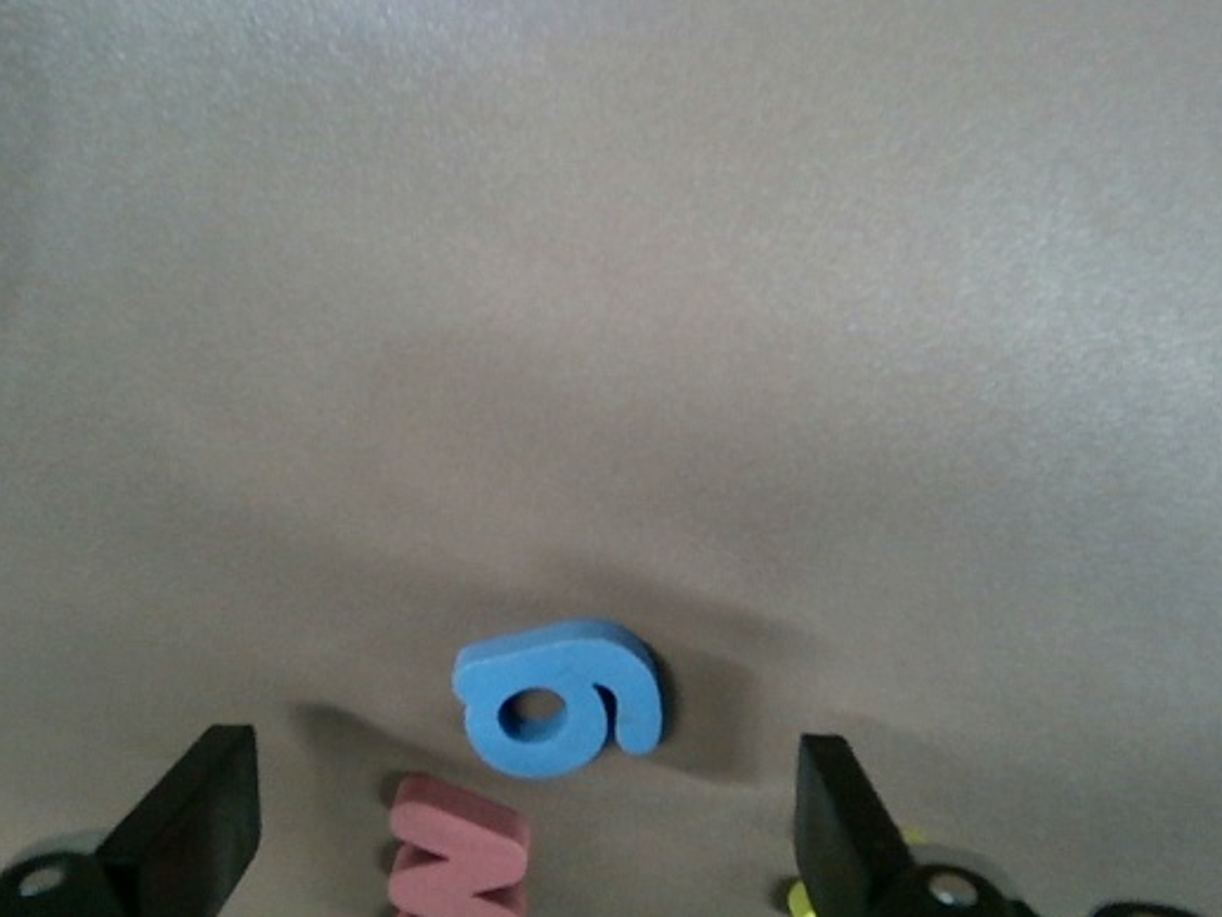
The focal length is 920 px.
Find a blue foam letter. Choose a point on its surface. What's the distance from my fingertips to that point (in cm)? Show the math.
Where the fingertips would meet: pixel (528, 777), depth ≈ 16.4 cm
Blue foam letter: pixel (570, 658), depth ≈ 14.9 cm
Ahead = object depth − fingertip depth = 14.9 − 16.4 = -1.5 cm
Right of the fingertips ≈ 0.8 cm
Down from the fingertips ≈ -2.5 cm
Total distance = √(ahead² + right² + down²) = √((-1.5)² + 0.8² + (-2.5)²) = 3.0 cm
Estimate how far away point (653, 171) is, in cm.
13.9
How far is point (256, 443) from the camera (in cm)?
14.9
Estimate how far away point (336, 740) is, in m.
0.161
